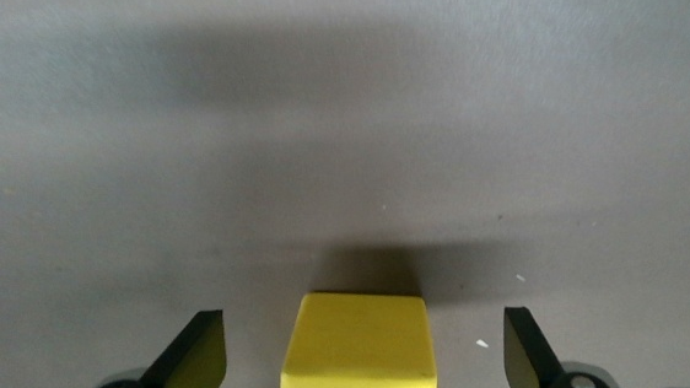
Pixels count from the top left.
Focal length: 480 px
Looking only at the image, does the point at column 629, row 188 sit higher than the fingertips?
Yes.
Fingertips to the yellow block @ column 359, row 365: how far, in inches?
I estimate 0.6in.
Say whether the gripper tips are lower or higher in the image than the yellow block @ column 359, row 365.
The gripper tips are higher in the image.
